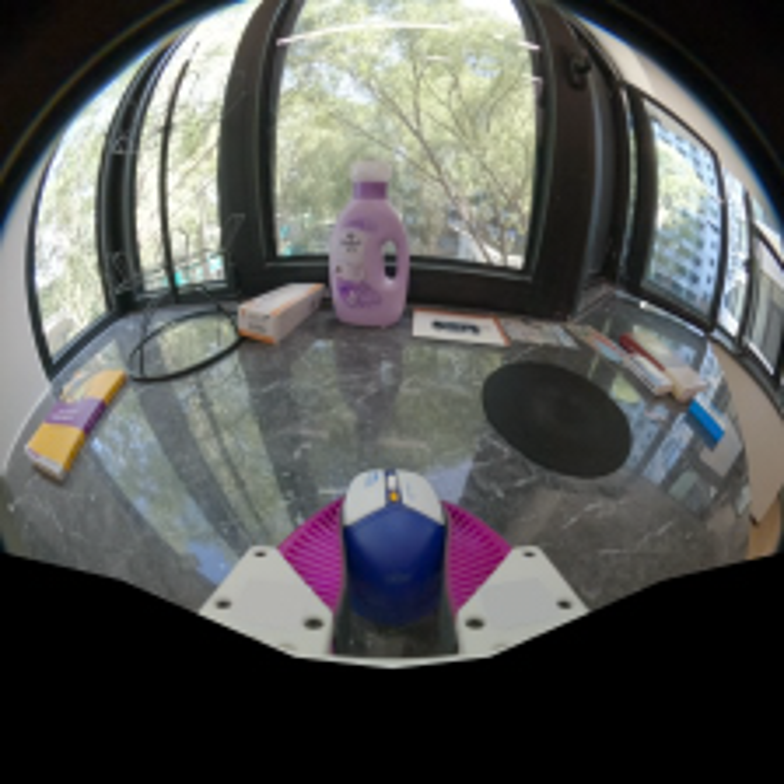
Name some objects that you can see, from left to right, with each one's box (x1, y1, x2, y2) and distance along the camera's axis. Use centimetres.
white and orange box: [238, 284, 326, 343]; 42.3 cm
purple detergent bottle: [329, 161, 410, 326]; 47.0 cm
white card: [413, 308, 508, 346]; 51.4 cm
round black mat: [483, 364, 630, 480]; 33.4 cm
red pen: [620, 332, 665, 371]; 50.4 cm

